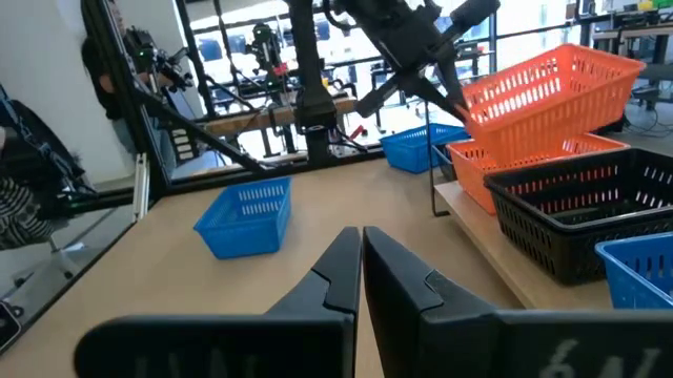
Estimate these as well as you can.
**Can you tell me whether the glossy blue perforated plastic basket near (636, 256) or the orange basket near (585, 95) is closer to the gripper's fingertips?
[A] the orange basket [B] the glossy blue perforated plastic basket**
B

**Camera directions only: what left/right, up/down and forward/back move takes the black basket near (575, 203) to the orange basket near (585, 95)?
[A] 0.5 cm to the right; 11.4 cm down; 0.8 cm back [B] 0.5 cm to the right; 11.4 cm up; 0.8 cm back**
B

